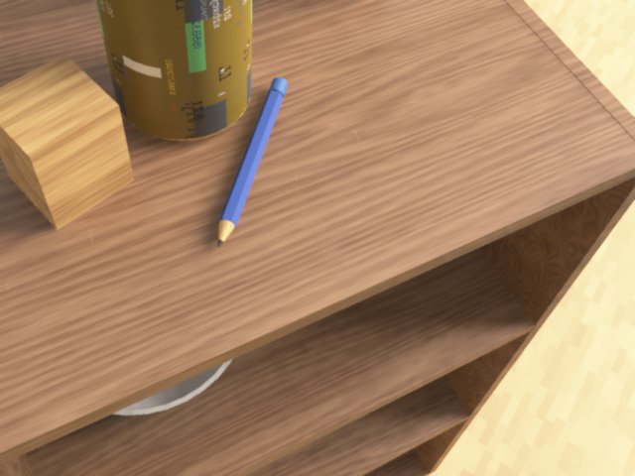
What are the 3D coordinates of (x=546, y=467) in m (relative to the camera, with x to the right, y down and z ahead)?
(0.260, 0.261, 0.874)

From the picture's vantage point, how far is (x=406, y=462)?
2.801ft

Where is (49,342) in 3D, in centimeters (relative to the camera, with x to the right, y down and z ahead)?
(-10.7, 4.2, 30.6)

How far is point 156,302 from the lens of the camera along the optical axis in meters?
0.319

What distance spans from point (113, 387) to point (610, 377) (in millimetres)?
786

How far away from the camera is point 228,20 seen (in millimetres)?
313

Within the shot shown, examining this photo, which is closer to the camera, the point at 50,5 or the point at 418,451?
the point at 50,5

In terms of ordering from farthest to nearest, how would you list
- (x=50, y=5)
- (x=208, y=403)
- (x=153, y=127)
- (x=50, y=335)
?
(x=208, y=403) > (x=50, y=5) > (x=153, y=127) > (x=50, y=335)

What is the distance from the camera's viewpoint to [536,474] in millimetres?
868

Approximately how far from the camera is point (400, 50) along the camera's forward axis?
0.410 meters

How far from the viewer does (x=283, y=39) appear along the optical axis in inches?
16.05

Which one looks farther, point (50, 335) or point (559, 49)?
point (559, 49)

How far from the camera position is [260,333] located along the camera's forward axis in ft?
1.033

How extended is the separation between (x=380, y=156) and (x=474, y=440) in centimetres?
60.1

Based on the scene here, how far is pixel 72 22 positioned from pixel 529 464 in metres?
0.704

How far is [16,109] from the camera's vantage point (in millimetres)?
303

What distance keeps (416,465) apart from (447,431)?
116mm

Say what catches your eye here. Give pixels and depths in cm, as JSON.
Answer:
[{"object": "pencil", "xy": [251, 159], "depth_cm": 35.3}, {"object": "block", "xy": [63, 140], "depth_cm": 29.9}]
